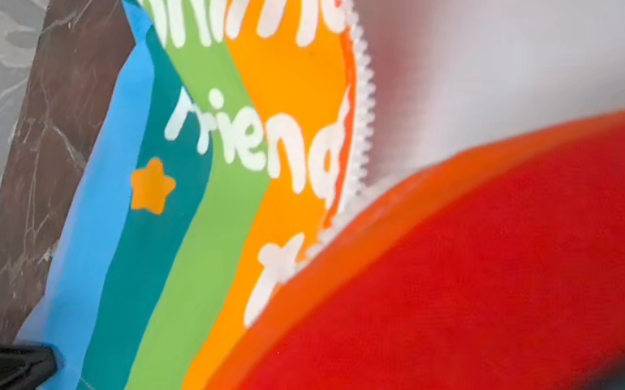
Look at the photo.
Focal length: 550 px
Checking: how far is the point at <183, 160> from my camera right now (millimetres)? Tell me briefly.
Approximately 232 millimetres.
Of the point at <295, 114> and the point at <67, 125>, which lies nearer to the camera? Tell me briefly.
The point at <295, 114> is nearer.
Say whether the point at <299, 46> is located less than 100 millimetres from the camera that shot this. Answer yes or no.
No.
Let me check the distance from the point at <295, 42> to the point at <295, 114>. Use millimetres. Tell me briefly.
About 20 millimetres, straight-line.
Calculate the distance from the point at <67, 125> to the point at <299, 46>. Use millimetres. Tell me briefly.
Around 293 millimetres, point to point.
What is the depth value of the point at <295, 42> (millimetres)? Tell me briefly.
178 millimetres.
